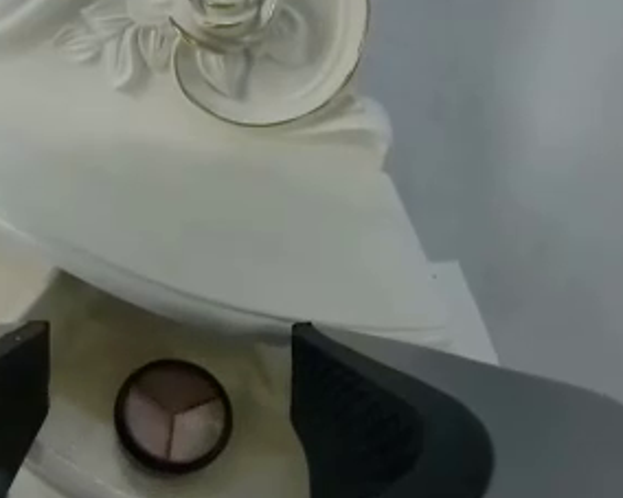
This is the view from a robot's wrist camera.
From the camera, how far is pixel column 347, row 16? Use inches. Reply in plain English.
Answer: Pixel column 347, row 16 sits 6.2 inches from the camera.
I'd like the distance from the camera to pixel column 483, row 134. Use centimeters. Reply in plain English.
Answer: The depth of pixel column 483, row 134 is 30.5 centimeters.
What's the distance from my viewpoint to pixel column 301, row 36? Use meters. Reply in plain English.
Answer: Measured from the camera, pixel column 301, row 36 is 0.156 meters away.
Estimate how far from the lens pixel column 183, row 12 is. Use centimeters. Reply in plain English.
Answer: Pixel column 183, row 12 has a depth from the camera of 13.8 centimeters.
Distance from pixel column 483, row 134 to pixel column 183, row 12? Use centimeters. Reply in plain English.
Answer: Straight-line distance, pixel column 183, row 12 to pixel column 483, row 134: 28.1 centimeters.
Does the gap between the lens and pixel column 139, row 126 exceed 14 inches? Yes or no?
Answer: no
